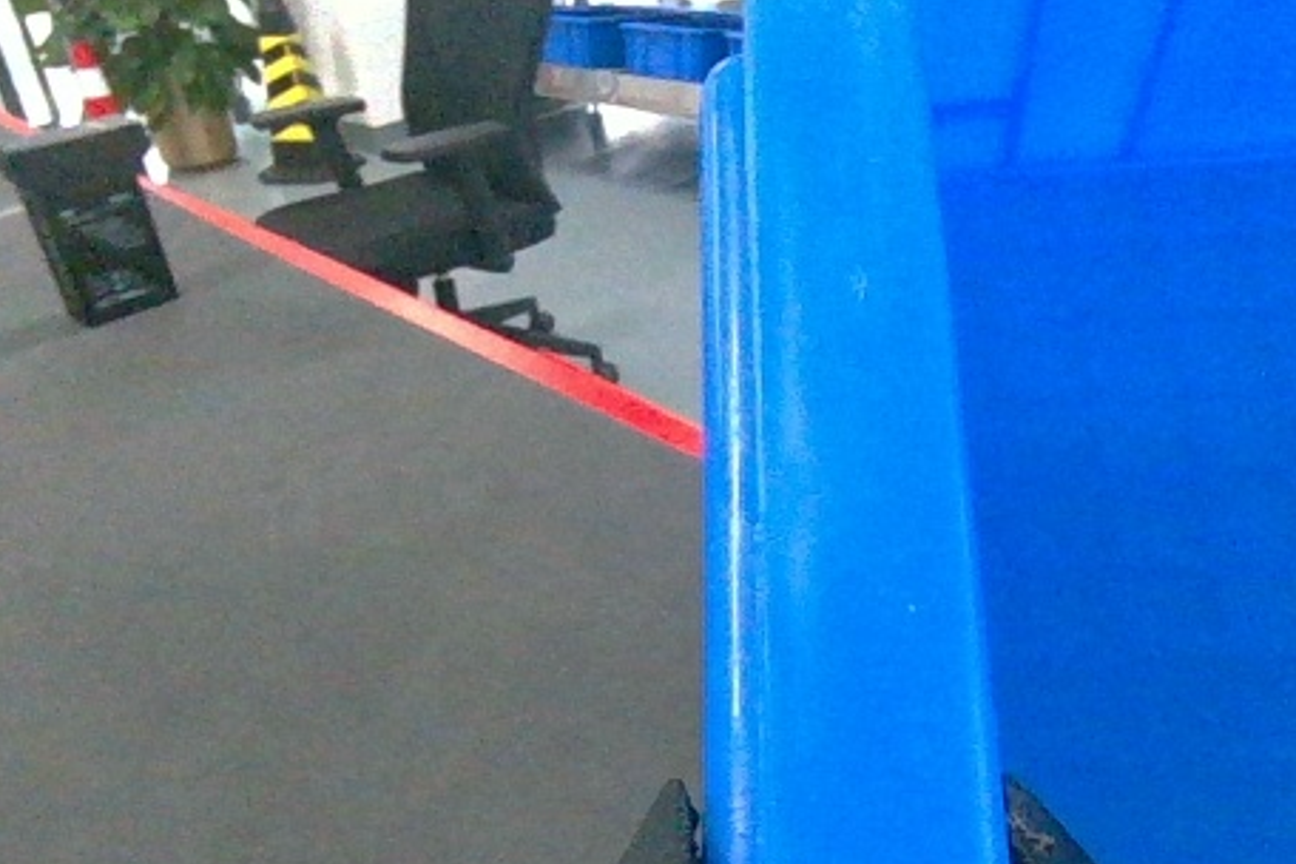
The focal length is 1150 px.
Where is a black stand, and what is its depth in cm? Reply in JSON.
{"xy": [92, 223], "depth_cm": 90.6}
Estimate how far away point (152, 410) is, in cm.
80.0
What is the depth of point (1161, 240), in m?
0.28
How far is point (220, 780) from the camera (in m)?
0.48
